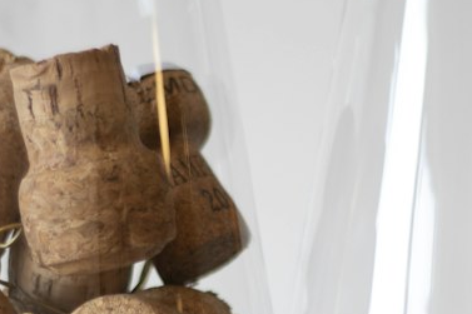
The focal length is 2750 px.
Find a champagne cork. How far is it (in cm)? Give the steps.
Position in the image: (87, 167)
Endpoints: (63, 54), (110, 268)
Size in the image = sqrt((110 - 63)^2 + (268 - 54)^2) = 219 px
True size ≈ 4.3 cm
Distance from the camera = focal length * true size / size in the image = 2750 * 4.3 / 219 = 54.0 cm
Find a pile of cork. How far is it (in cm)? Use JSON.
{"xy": [71, 274], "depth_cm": 54.8}
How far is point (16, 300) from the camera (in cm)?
55.4
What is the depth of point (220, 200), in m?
0.568
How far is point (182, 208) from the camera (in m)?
0.560
